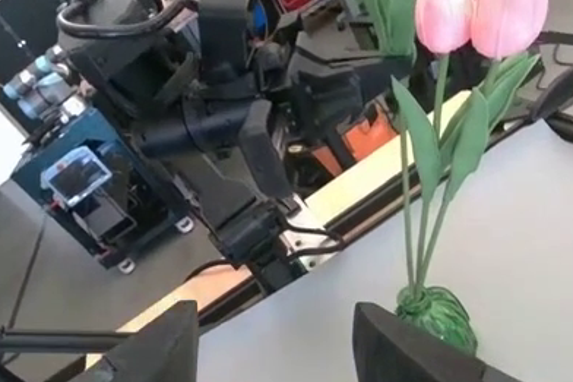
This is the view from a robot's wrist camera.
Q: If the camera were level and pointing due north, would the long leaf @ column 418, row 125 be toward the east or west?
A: east
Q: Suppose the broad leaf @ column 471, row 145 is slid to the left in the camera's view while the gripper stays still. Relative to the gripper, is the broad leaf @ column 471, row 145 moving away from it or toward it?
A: toward it
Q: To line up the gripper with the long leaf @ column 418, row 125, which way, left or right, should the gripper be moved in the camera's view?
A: right
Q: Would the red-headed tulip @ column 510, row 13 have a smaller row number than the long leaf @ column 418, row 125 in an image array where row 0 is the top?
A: yes
